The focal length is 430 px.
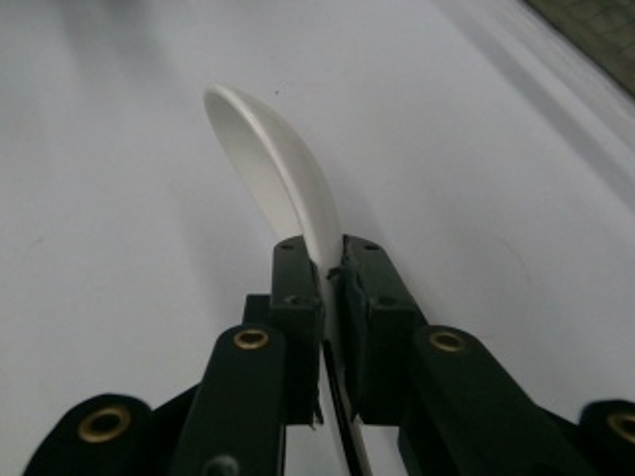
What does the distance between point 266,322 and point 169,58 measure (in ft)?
0.570

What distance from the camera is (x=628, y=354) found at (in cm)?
13.6

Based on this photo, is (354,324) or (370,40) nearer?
(354,324)

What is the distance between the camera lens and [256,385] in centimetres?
5.8

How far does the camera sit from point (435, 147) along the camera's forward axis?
0.171 m

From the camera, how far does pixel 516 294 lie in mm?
145

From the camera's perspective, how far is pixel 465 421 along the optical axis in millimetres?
54

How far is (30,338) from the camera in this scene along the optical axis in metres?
0.149

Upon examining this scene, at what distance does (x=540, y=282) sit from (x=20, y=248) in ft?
0.635

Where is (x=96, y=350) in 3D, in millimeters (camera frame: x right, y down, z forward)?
(-78, 40, 145)

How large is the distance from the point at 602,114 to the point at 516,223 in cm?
6.0

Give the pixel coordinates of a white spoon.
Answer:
(278, 169)

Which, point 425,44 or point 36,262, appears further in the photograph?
point 425,44

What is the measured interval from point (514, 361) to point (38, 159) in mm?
205

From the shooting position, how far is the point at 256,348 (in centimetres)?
6.6

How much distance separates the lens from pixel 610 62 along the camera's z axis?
0.174m

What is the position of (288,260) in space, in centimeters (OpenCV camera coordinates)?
(-0.6, 0.5, 9.2)

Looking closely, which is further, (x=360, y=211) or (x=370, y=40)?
(x=370, y=40)
